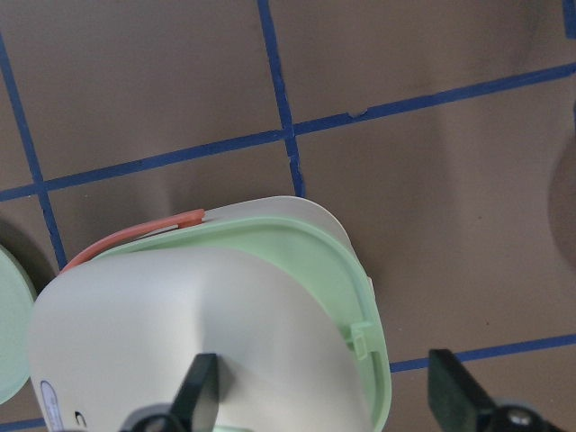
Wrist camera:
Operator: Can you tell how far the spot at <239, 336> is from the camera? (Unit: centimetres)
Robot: 16.5 cm
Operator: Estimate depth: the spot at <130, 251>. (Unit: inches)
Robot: 9.1 in
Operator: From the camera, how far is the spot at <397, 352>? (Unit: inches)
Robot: 15.5 in
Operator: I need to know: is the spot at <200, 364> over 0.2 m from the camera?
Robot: no
